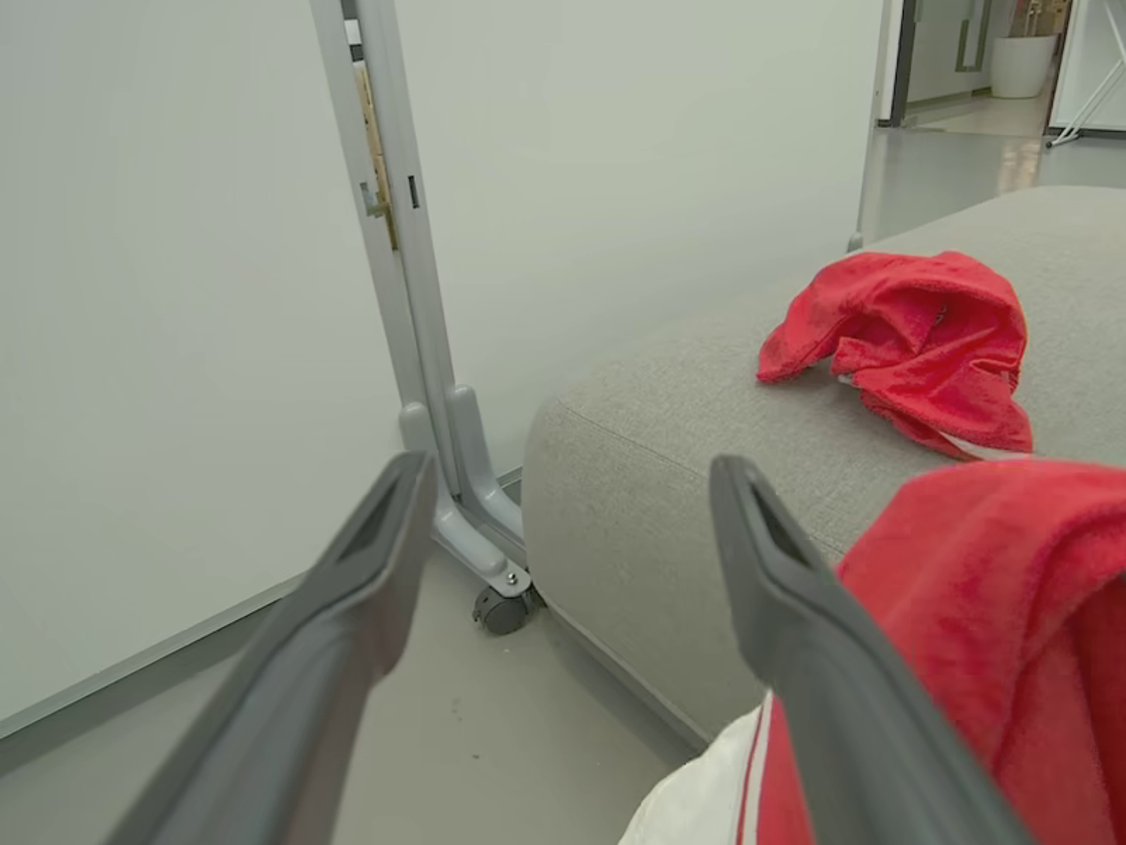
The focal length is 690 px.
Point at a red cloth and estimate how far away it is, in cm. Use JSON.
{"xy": [917, 322], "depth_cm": 45.0}
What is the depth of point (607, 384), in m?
0.62
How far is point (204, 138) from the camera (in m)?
0.62
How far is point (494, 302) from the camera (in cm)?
88.4
